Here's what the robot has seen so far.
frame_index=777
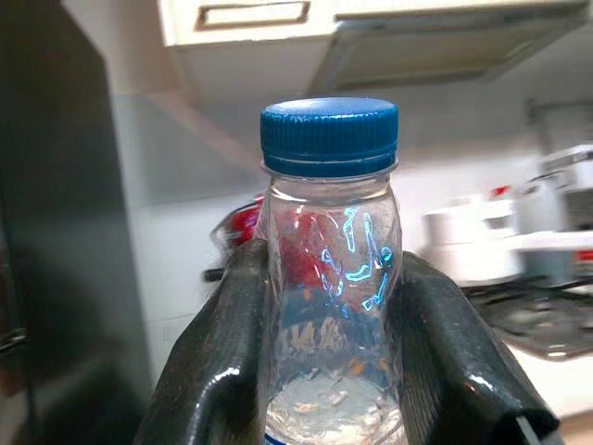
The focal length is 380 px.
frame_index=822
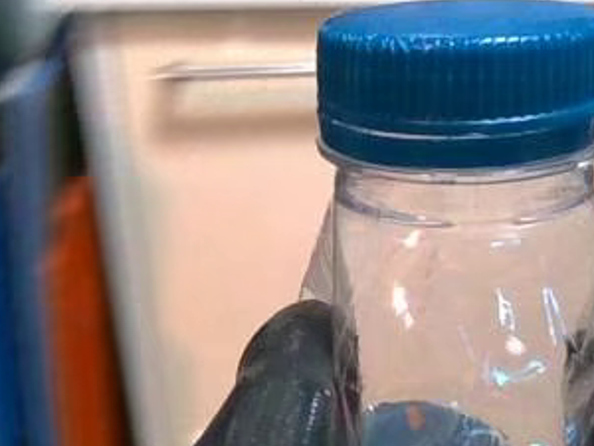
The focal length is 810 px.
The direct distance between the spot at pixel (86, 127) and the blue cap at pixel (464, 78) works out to 69 cm.
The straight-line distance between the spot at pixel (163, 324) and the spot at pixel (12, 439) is 17 cm.
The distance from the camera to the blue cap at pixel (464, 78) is 7 cm.
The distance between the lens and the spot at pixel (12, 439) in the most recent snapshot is 70 cm.
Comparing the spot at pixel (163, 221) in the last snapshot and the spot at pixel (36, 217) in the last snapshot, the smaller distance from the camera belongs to the spot at pixel (36, 217) in the last snapshot.
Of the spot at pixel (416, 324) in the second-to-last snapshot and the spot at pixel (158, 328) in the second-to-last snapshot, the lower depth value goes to the spot at pixel (416, 324) in the second-to-last snapshot.
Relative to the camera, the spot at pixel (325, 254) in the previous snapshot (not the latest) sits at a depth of 8 cm.
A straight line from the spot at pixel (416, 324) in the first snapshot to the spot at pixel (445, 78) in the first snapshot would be 105 cm long.
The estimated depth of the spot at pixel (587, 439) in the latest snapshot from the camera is 8 cm.
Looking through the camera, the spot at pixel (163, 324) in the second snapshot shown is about 81 cm away.
